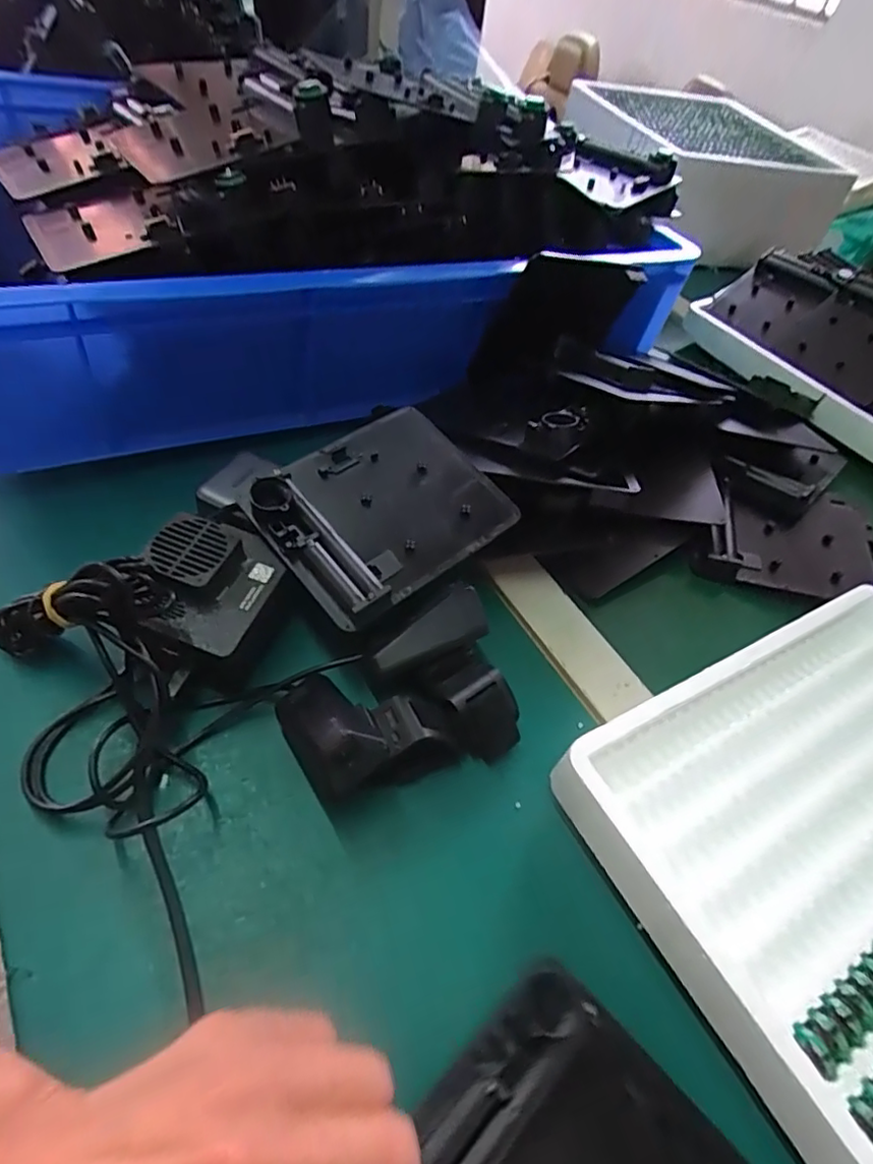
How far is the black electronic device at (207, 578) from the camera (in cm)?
32.3
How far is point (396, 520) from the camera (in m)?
0.348
